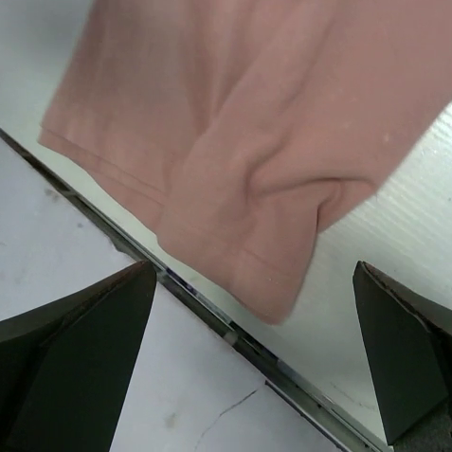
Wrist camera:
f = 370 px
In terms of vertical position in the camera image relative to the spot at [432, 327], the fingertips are further up.
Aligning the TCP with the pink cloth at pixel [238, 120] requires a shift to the left.
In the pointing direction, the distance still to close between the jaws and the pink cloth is 0.10 metres.
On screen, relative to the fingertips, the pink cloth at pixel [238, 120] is higher.
